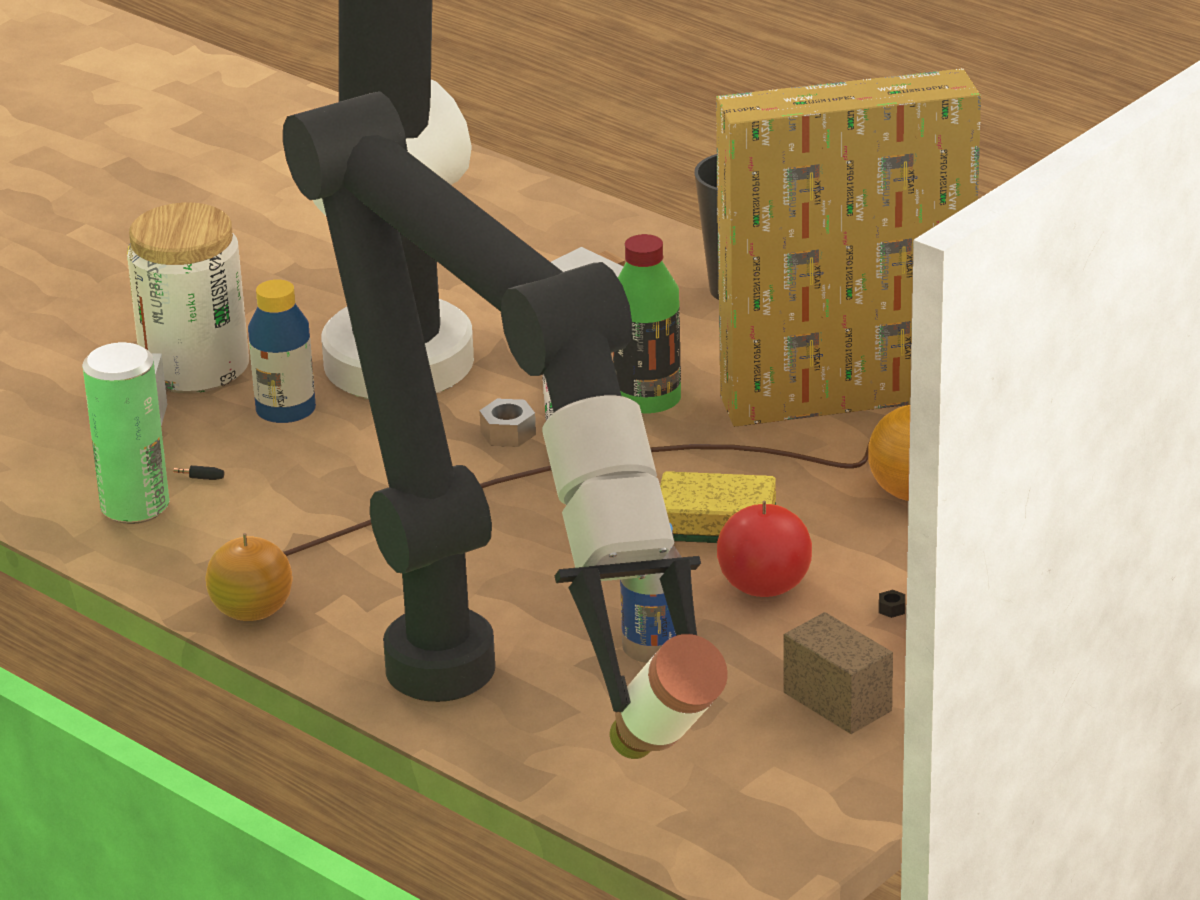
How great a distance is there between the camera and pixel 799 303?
2.729 meters

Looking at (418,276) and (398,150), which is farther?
(418,276)

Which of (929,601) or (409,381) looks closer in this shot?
(929,601)

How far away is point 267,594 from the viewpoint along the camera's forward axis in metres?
2.538

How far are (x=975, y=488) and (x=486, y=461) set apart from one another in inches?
32.37

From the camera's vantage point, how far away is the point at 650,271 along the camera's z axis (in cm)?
274.6

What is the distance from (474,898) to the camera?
3.421 metres

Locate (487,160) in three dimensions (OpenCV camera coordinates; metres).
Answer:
(-0.102, -0.262, 3.182)

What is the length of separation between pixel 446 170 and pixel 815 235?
11.78 inches

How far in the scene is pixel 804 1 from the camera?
5157mm

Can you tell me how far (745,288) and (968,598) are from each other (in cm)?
73.4

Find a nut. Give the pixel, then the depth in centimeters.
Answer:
[892, 603], 254.5 centimeters

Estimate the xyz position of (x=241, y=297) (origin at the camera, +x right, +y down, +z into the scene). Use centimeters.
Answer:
(-29.0, -12.3, 283.9)

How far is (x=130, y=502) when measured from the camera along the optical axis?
266.9 cm

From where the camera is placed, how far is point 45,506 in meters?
2.709

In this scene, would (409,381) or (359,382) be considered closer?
(409,381)

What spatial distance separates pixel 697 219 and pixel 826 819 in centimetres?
231.0

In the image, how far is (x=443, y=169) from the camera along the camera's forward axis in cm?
276.3

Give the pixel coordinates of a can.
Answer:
(126, 432)
